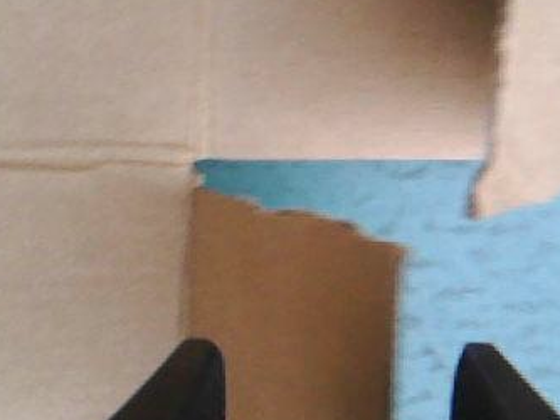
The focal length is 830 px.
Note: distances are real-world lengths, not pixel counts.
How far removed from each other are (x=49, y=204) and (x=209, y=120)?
1.46 inches

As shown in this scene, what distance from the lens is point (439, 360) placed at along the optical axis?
0.204 metres

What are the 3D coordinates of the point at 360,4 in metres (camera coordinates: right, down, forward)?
(0.018, -0.045, 0.179)

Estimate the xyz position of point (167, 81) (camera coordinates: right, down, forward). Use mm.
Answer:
(-23, -27, 174)

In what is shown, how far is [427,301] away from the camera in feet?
0.654

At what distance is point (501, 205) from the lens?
0.196 meters

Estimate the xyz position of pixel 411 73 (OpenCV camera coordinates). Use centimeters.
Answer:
(2.9, -3.1, 18.5)

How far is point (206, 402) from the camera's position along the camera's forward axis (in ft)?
0.346

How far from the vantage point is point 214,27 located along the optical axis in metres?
0.174

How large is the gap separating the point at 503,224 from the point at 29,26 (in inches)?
4.55

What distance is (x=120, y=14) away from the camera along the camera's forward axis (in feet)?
0.556

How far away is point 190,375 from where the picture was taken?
0.106 meters

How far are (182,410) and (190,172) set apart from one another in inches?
3.52

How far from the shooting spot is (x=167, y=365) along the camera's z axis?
107 millimetres

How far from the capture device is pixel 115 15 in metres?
0.169

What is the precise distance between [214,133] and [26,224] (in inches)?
1.69

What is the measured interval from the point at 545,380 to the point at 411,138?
0.075 m

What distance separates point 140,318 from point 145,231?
0.065 feet
